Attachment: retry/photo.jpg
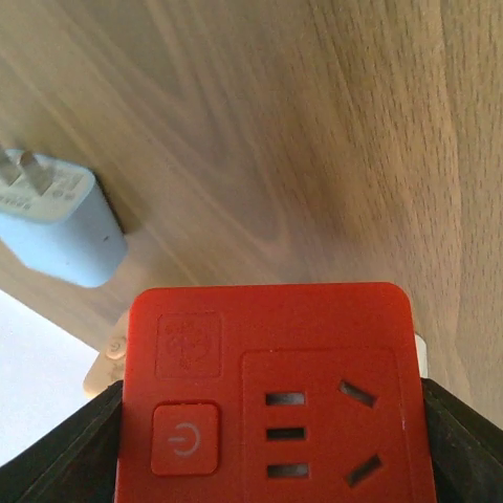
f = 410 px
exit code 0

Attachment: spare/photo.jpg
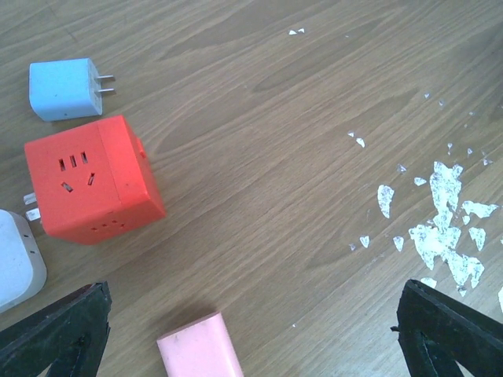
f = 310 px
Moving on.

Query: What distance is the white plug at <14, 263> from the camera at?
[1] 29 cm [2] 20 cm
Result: [2]
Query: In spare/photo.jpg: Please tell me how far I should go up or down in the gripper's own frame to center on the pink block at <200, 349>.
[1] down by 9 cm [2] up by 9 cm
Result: [1]
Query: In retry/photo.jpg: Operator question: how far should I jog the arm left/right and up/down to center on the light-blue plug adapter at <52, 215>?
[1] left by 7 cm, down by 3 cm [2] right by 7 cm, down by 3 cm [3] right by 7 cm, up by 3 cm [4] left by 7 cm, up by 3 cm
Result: [4]
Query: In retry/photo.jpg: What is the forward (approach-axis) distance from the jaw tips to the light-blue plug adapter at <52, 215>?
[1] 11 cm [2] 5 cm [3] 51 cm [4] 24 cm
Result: [2]
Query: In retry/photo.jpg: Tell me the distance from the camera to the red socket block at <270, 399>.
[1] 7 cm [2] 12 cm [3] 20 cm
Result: [1]
